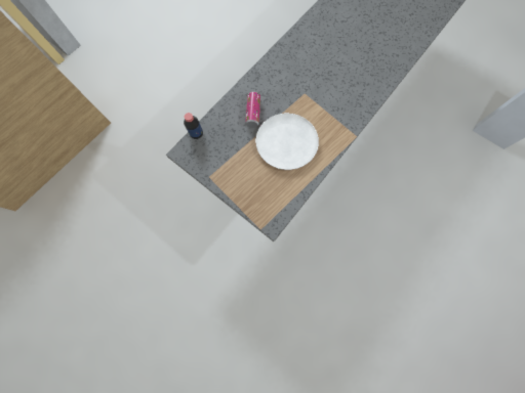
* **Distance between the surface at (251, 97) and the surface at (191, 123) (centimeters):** 26.0
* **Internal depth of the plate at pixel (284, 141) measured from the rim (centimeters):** 2.2
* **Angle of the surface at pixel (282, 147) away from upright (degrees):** 90
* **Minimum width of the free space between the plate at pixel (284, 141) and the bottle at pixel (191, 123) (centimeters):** 21.4
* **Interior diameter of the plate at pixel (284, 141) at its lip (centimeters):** 23.6
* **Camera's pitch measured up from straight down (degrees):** 17
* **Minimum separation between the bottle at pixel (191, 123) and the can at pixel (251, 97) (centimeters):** 17.0
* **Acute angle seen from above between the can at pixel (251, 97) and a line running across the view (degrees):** 87
